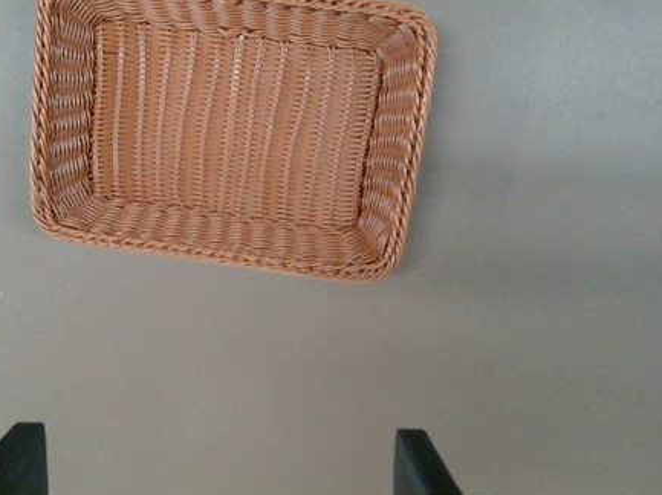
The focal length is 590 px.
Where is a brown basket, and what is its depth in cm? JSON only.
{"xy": [225, 119], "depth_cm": 56.4}
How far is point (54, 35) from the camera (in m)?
0.512
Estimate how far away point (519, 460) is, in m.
0.622
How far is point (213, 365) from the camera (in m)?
0.615
